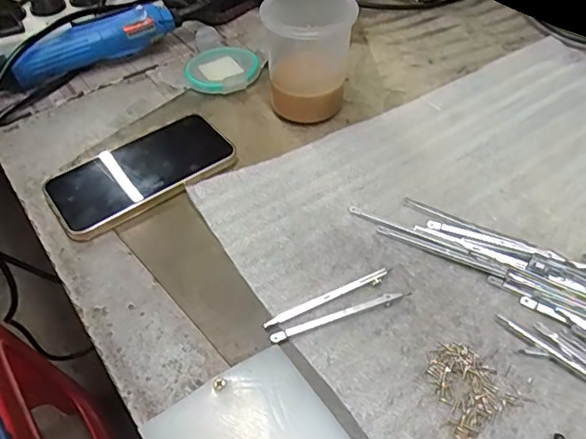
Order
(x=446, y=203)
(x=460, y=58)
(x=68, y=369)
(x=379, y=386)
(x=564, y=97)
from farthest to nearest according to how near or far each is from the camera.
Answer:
(x=68, y=369)
(x=460, y=58)
(x=564, y=97)
(x=446, y=203)
(x=379, y=386)

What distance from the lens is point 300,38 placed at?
0.406m

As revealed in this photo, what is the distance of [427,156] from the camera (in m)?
0.432

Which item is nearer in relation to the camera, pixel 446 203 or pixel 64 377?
pixel 446 203

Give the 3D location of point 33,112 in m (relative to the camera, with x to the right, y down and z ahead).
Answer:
(-0.235, -0.097, 0.464)

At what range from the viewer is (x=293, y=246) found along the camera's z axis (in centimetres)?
37.5

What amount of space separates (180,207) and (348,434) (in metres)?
0.204

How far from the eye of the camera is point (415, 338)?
1.083 feet

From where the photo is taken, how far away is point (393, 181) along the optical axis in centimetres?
41.6

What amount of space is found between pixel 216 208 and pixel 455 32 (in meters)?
0.326

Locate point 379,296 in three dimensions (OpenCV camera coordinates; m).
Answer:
(0.057, 0.051, 0.347)

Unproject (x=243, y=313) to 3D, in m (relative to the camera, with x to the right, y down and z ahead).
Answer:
(-0.032, 0.061, 0.338)

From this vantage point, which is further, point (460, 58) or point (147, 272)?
point (460, 58)

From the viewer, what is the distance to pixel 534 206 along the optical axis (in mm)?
396

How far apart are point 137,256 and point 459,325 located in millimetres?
226

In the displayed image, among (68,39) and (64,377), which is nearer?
(68,39)

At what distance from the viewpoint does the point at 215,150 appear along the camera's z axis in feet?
1.379

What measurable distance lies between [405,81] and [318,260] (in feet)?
0.731

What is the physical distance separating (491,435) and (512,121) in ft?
0.886

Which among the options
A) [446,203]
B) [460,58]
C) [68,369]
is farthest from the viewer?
[68,369]

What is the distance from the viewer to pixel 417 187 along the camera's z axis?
1.348 feet

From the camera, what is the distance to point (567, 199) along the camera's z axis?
0.400 meters

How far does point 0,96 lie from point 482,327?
1.433 ft
